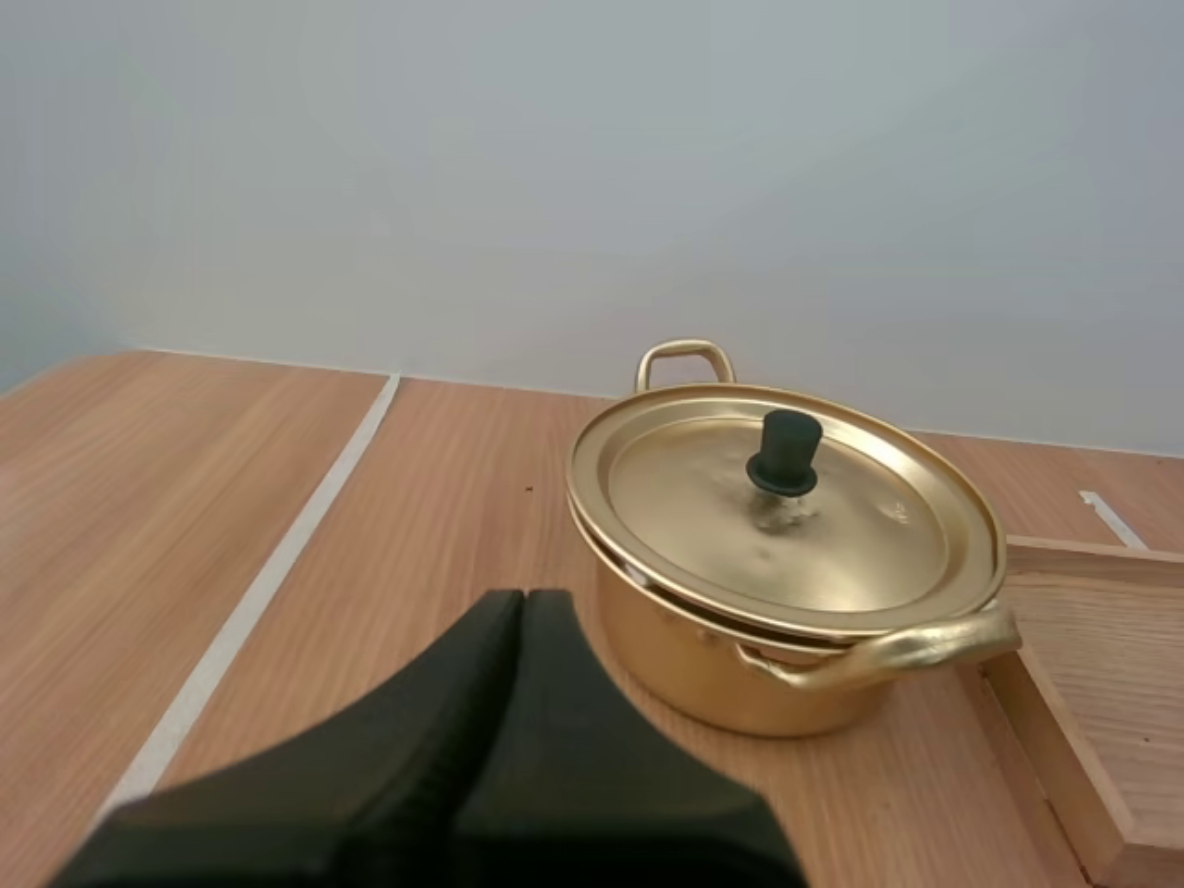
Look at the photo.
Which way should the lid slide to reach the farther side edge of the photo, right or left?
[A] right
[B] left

[B]

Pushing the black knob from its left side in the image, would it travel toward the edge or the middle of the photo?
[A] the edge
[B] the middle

[A]

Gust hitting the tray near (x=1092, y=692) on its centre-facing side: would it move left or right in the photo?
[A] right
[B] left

[A]

